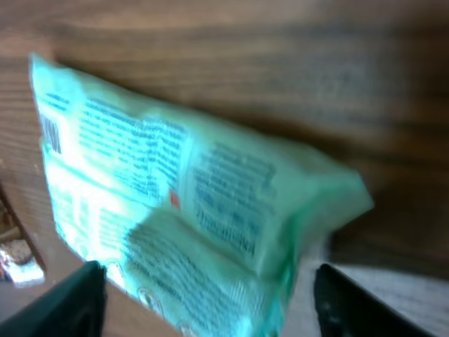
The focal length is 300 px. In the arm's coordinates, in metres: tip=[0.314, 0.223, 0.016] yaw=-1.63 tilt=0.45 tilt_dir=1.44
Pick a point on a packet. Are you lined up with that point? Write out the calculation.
Packet: pixel (191, 197)
Spot straight below the gripper: (218, 278)
Offset right in the image ≈ -0.009 m
Offset up in the image ≈ 0.024 m
Image right, in the arm's axes = (cos(yaw), sin(yaw)) = (cos(-1.63), sin(-1.63)) = (-0.059, -0.998)
Image up, in the arm's axes = (-sin(yaw), cos(yaw)) = (0.998, -0.059)
Move = offset right · image right + offset up · image up = -0.009 · (-0.059, -0.998) + 0.024 · (0.998, -0.059) = (0.024, 0.008) m
Goal = tip + move = (0.314, 0.223) + (0.024, 0.008) = (0.338, 0.231) m
Distance to move = √(0.024² + 0.008²) = 0.025 m
Lined up (within 0.02 m)? 0.025 ≥ 0.02, so no
